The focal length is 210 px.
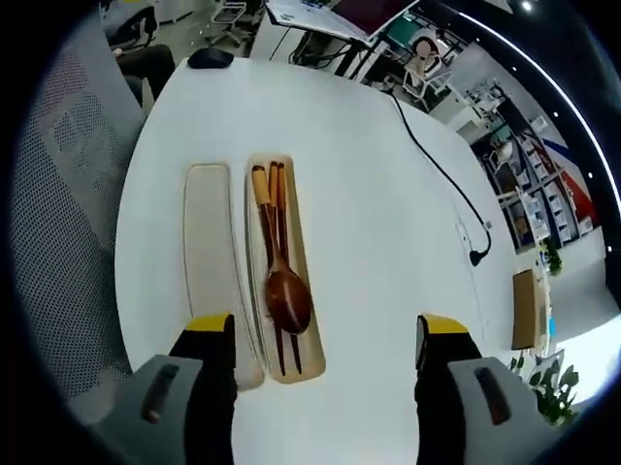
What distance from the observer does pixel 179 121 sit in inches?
8.34

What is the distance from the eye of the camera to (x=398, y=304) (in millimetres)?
243

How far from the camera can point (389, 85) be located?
1957 millimetres

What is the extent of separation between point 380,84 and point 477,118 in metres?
2.300

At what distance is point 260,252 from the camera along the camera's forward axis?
19.7 centimetres

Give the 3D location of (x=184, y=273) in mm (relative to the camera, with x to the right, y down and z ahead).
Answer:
(-128, 44, 159)

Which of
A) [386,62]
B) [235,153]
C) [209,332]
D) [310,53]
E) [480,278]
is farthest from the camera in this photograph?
[310,53]

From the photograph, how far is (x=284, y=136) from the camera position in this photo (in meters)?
0.275

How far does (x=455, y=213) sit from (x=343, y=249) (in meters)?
0.337

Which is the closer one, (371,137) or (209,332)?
(209,332)

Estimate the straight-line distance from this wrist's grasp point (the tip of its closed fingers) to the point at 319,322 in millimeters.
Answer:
81

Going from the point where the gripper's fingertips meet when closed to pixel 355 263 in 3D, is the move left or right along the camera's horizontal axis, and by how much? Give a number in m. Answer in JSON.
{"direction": "right", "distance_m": 0.030}

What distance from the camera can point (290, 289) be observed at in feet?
0.564

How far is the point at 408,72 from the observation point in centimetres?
157.3

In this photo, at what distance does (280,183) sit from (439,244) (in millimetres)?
291

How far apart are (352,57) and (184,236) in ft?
2.507

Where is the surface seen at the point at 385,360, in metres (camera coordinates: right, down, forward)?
(0.079, 0.165, 0.204)

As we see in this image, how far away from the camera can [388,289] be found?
0.246 metres

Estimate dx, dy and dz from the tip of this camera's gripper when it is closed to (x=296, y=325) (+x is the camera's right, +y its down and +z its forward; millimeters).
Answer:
(-32, 29, 30)

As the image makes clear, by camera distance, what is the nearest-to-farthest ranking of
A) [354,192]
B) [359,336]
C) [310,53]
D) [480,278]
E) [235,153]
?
[359,336], [235,153], [354,192], [480,278], [310,53]

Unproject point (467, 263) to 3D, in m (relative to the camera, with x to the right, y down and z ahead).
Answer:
(0.315, 0.078, 0.356)

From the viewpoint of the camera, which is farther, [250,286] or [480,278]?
[480,278]

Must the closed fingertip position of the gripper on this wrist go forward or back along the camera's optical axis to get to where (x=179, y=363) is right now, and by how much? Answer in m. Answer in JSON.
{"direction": "back", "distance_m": 0.076}

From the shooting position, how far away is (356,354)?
195 mm

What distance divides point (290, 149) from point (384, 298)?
0.234m

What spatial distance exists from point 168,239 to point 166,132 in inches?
6.22

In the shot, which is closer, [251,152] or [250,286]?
[250,286]
